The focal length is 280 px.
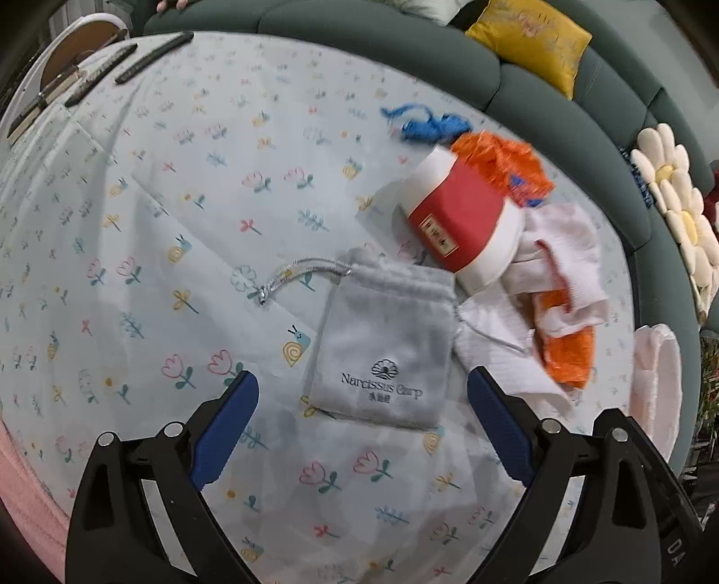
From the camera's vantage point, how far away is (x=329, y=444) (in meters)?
0.133

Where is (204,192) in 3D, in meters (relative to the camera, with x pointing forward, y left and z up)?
(0.165, 0.110, 0.070)

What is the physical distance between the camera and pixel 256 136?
19.1 cm

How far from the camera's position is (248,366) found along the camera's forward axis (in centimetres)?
13.7

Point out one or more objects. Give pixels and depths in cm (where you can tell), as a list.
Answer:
- red-and-white paper cup [459,216]: 16.0 cm
- dark strips [153,59]

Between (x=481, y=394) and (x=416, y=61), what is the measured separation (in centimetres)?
73.3

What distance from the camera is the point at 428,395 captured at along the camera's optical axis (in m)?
0.153

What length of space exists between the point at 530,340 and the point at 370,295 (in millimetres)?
118

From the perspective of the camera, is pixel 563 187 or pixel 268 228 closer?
pixel 268 228

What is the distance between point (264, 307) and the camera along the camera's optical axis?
151mm

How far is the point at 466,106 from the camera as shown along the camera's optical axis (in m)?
0.279

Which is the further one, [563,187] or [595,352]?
[563,187]

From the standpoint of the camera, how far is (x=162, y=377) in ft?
0.400

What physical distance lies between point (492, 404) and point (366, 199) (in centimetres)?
15.6

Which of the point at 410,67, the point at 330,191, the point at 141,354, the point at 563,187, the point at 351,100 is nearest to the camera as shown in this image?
the point at 141,354

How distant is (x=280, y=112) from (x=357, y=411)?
24.8 centimetres

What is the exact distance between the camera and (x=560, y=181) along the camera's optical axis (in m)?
0.277

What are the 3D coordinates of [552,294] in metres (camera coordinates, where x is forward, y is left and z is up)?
(0.162, -0.136, -0.002)
